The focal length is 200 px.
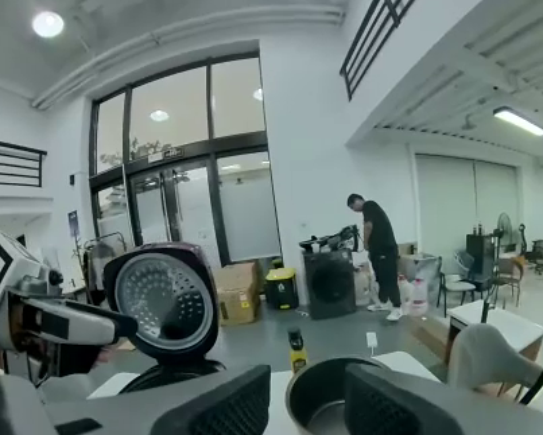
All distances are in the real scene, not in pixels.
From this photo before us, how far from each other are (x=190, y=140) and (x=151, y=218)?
1469 millimetres

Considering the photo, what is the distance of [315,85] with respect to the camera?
3100mm

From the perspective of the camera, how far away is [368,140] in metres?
3.01

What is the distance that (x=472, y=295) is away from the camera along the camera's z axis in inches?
76.48

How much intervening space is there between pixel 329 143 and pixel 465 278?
117.66 inches

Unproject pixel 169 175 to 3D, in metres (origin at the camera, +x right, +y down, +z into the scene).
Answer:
(-1.740, -0.747, 3.462)

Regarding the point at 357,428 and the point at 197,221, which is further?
the point at 197,221

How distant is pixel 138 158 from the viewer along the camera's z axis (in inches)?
137.83

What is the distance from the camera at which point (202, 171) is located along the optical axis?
11.309ft

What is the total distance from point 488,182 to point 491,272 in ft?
6.41

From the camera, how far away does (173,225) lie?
344.0 centimetres

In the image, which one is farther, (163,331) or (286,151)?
(286,151)

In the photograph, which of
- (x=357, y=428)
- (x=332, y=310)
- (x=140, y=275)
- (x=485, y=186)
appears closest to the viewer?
(x=357, y=428)

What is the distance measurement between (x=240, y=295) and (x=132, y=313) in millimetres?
2210

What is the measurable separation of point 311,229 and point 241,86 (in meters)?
2.73

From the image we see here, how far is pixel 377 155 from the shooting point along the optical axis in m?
2.99

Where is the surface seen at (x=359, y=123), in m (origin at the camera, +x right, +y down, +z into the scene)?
(1.044, -1.228, 2.390)

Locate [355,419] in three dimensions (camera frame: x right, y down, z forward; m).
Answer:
(0.039, 0.100, 0.064)

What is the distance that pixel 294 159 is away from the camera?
3.10 metres

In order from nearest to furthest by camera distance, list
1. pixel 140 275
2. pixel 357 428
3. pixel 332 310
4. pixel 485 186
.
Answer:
pixel 357 428, pixel 140 275, pixel 332 310, pixel 485 186

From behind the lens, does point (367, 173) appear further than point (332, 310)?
Yes

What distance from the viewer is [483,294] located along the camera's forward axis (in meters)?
1.94

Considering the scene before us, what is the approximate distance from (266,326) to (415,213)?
2935 millimetres
